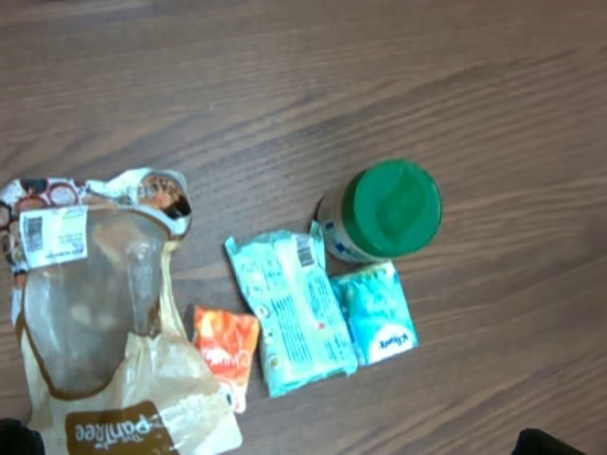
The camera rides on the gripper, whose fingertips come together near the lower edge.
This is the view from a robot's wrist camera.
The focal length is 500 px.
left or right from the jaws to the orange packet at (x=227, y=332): left
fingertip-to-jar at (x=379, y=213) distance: 10.2 inches
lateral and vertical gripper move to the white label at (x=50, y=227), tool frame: left: 5.9 inches / down: 1.8 inches
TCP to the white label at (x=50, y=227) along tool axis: 9.6 inches
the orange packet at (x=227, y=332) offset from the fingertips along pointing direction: 9.3 inches
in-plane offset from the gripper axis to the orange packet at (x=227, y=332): left: 1.2 inches / down: 4.9 inches
